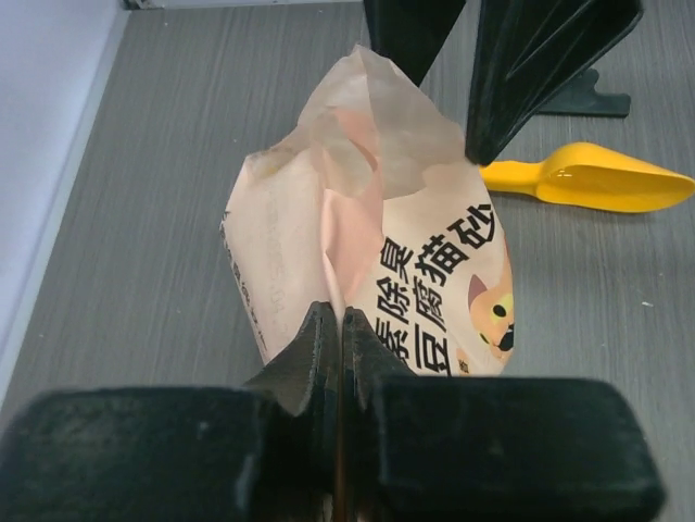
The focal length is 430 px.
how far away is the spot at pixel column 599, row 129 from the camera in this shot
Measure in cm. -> 42.3 cm
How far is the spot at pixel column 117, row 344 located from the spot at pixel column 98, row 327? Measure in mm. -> 31 mm
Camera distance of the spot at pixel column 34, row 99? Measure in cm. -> 48.4 cm
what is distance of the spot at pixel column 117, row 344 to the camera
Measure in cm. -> 43.0 cm
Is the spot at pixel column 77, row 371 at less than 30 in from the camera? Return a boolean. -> true
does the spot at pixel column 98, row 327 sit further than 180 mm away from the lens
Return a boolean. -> true
